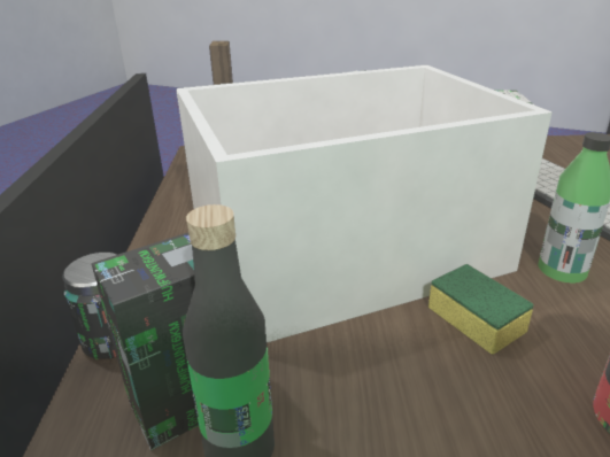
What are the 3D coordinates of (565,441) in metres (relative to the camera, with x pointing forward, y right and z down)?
(0.432, 0.231, 0.188)

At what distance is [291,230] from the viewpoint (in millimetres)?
490

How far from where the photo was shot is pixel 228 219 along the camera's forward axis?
0.319 metres

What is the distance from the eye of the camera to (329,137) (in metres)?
0.736

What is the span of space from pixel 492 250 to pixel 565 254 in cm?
9.3

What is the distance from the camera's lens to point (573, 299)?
1.956ft

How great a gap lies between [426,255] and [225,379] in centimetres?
30.3

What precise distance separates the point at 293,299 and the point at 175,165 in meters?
0.541

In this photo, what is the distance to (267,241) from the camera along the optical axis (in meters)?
0.487

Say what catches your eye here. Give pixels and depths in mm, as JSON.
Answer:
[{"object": "sponge", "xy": [480, 307], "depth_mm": 527}, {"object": "box", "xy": [152, 332], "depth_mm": 389}, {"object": "bottle", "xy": [578, 211], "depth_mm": 575}]

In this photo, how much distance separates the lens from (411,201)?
527 mm

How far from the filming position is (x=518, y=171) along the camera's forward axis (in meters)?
0.563

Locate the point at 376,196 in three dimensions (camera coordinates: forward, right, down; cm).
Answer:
(50.7, 7.4, -3.4)

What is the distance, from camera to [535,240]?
0.712m
